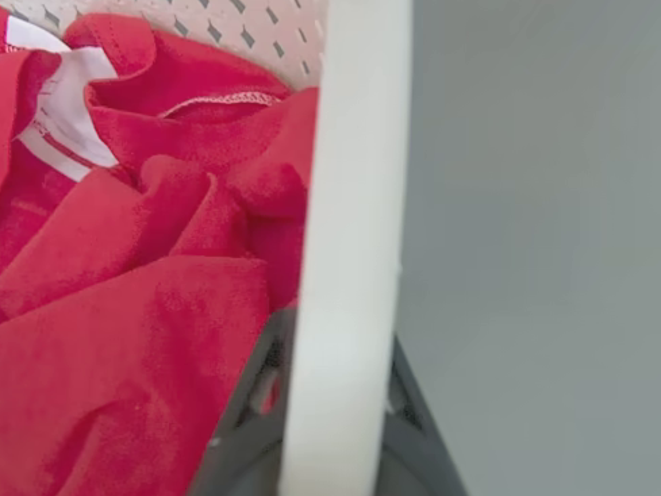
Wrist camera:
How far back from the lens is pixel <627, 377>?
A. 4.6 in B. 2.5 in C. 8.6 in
C
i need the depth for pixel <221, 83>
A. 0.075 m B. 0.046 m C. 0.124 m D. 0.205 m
D
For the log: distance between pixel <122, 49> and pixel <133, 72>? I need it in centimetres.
0.8 cm
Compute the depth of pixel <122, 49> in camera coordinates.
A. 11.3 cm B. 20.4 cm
B
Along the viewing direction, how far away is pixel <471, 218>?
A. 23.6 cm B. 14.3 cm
A
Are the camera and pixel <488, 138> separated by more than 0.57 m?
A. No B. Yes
A
